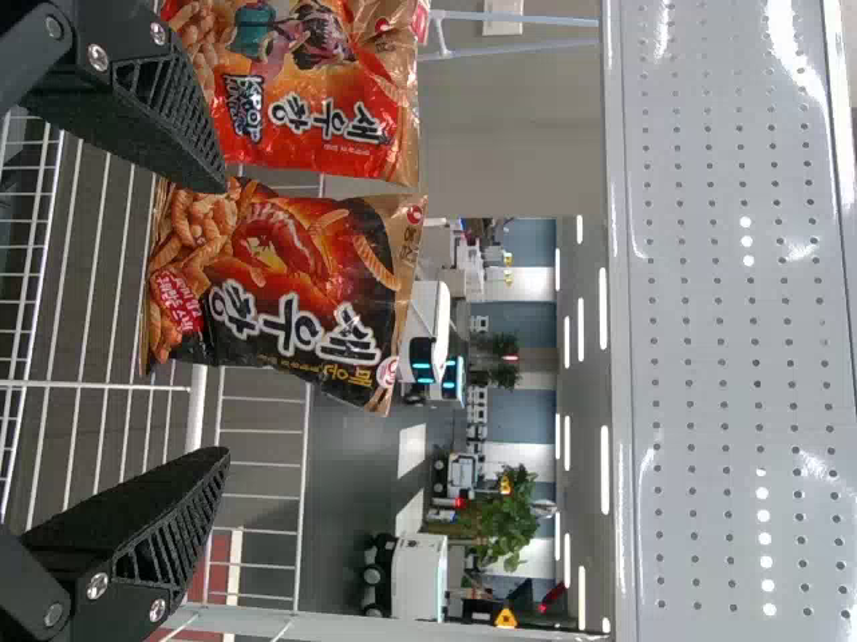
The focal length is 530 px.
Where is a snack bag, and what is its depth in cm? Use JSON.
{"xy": [296, 286], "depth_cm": 36.9}
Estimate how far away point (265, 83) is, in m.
0.41
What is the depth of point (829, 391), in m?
0.39
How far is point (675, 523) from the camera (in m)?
0.38
